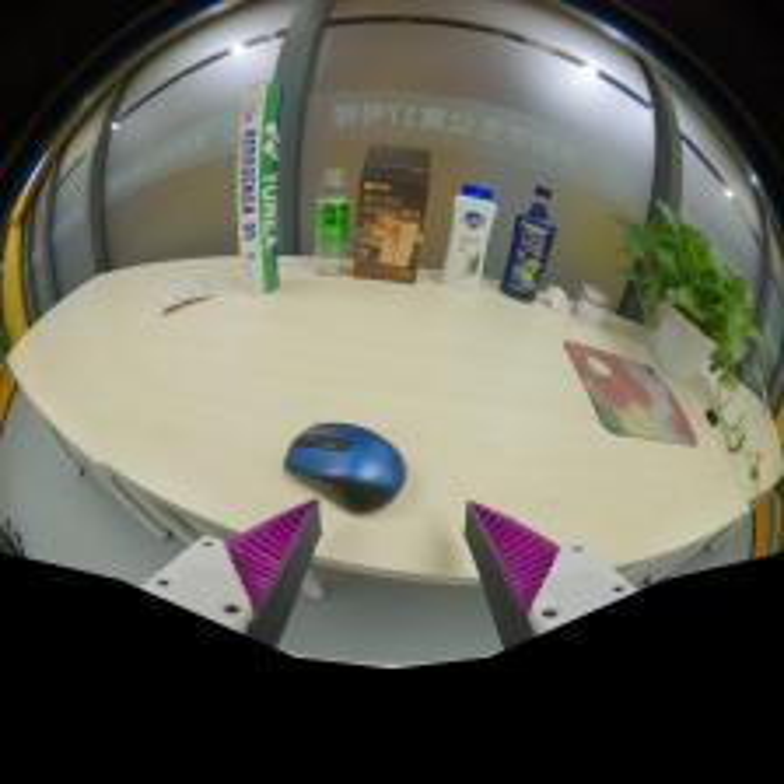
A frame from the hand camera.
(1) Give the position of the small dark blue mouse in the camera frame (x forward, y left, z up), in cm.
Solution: [20.2, 2.8, -5.1]
